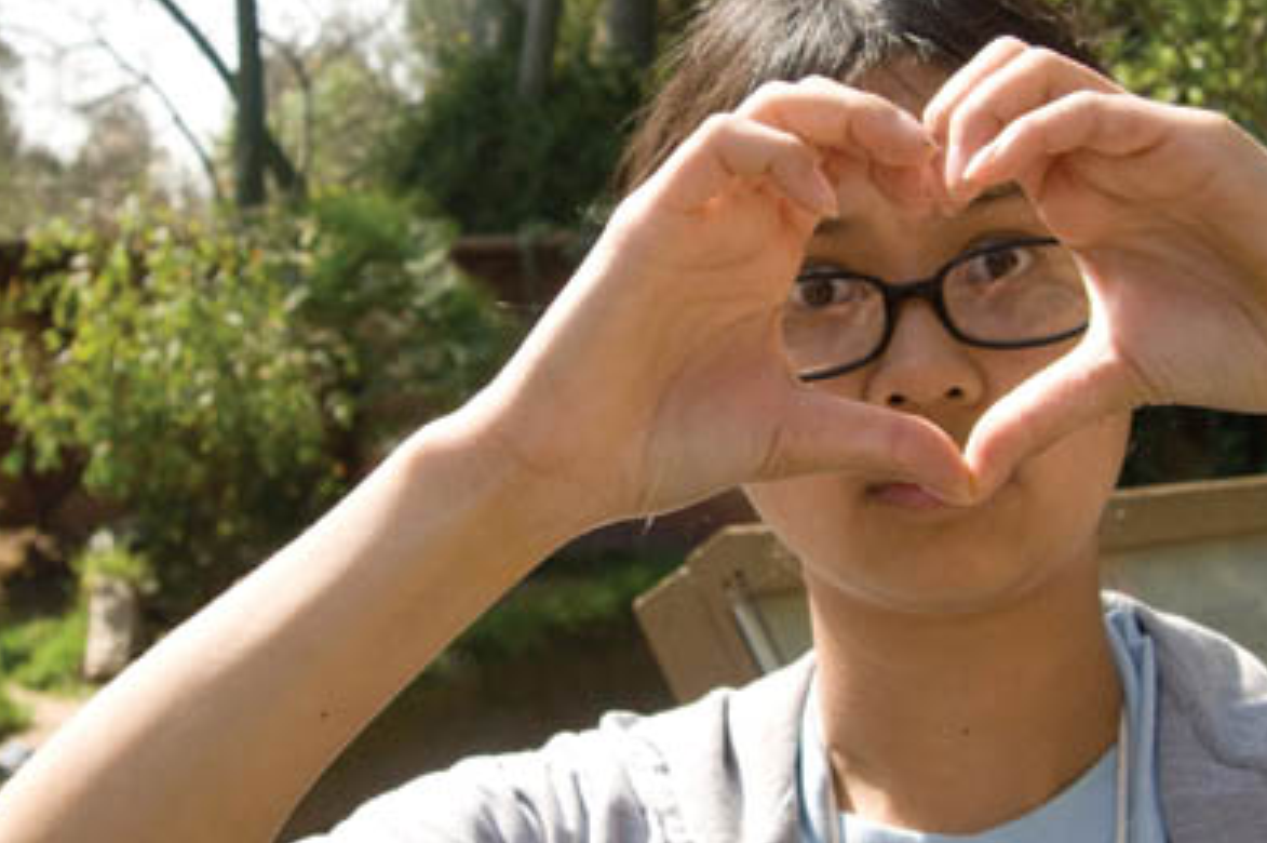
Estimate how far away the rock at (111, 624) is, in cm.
693.4
